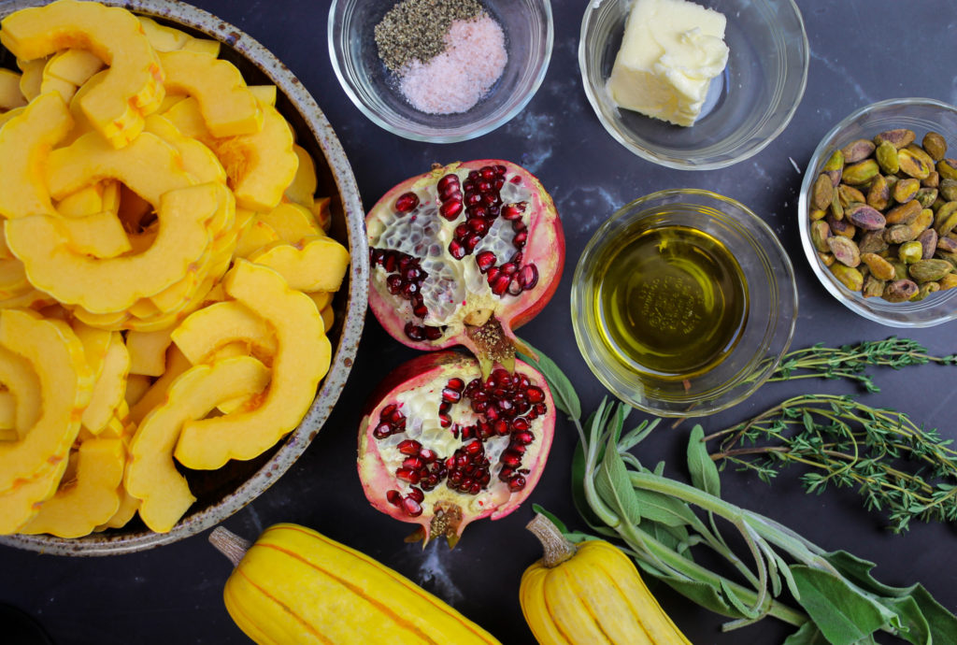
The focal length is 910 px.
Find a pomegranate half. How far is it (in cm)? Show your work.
Pixel: (464, 257)
Edges: (391, 334), (538, 180)
Size in the image = sqrt((538 - 391)^2 + (334 - 180)^2) = 213 px
Physical size ≈ 9.0 cm
Depth = focal length * physical size / size in the image = 910 * 9.0 / 213 = 38.5 cm
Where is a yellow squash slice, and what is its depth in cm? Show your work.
Pixel: (123, 269)
Edges: (30, 277), (233, 207)
Size in the image = sqrt((233 - 30)^2 + (277 - 207)^2) = 215 px
Physical size ≈ 7.4 cm
Depth = focal length * physical size / size in the image = 910 * 7.4 / 215 = 31.3 cm
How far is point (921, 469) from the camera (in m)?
0.43
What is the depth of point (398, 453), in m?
0.39
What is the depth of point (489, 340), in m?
0.38
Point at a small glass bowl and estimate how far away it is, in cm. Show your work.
Pixel: (749, 337)
Edges: (640, 408), (742, 206)
Size in the image = sqrt((742 - 640)^2 + (408 - 206)^2) = 226 px
Physical size ≈ 10.3 cm
Depth = focal length * physical size / size in the image = 910 * 10.3 / 226 = 41.5 cm
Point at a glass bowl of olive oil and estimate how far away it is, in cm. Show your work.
Pixel: (682, 304)
Edges: (629, 403), (740, 204)
Size in the image = sqrt((740 - 629)^2 + (403 - 204)^2) = 228 px
Physical size ≈ 10.6 cm
Depth = focal length * physical size / size in the image = 910 * 10.6 / 228 = 42.3 cm
